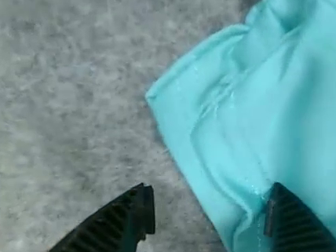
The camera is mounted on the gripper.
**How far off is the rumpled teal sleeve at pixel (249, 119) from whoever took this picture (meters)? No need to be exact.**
0.10 meters

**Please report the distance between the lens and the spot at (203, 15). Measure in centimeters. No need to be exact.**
10 centimeters

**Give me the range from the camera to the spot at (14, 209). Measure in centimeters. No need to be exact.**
13 centimeters

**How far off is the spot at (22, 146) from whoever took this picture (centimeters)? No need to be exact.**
12 centimeters

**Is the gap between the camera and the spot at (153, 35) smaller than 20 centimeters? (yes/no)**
yes

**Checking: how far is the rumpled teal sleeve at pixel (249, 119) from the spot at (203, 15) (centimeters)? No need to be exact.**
3 centimeters

